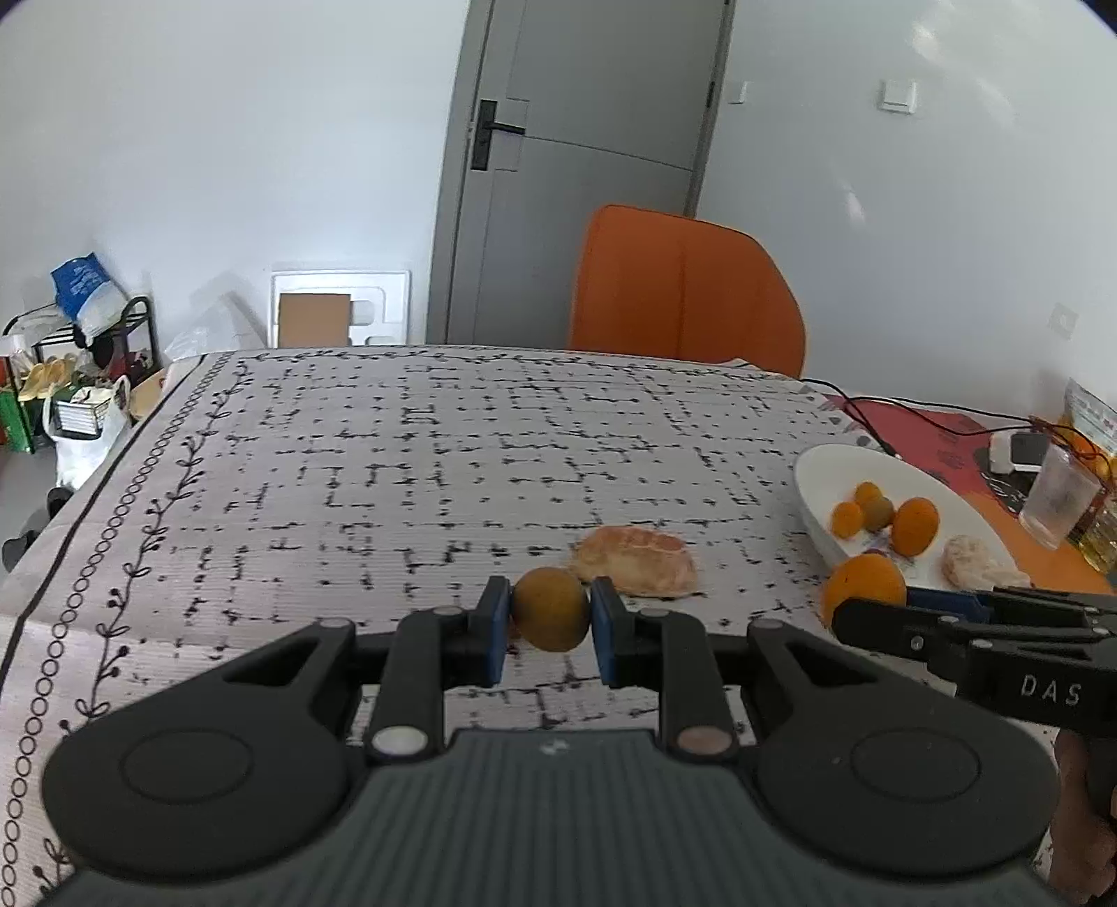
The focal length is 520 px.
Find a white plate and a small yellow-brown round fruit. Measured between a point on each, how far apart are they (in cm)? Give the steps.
White plate: at (828, 474), depth ≈ 35.9 cm
Small yellow-brown round fruit: at (549, 599), depth ≈ 13.2 cm
Offset across the image ≈ 21.4 cm
Depth offset = 35.9 - 13.2 = 22.7 cm
Straight-line distance = √(offset across the image² + depth offset²) = √(21.4² + 22.7²) = 31.2 cm
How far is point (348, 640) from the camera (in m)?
0.09
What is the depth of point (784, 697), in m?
0.07
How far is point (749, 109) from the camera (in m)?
1.29
